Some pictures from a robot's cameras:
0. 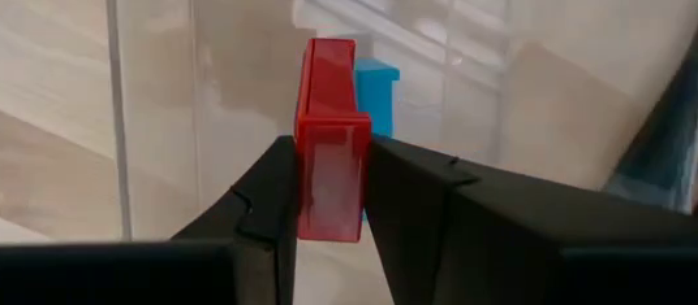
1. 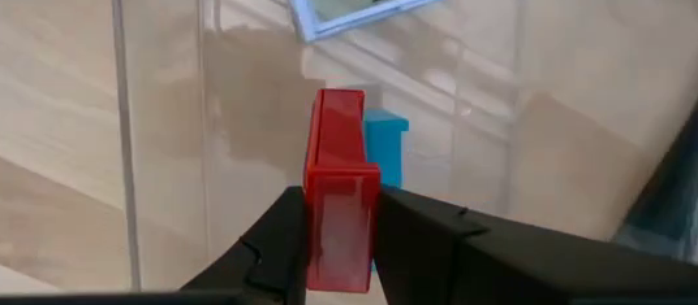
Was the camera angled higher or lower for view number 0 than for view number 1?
Lower
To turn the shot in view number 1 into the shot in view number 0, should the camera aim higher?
No
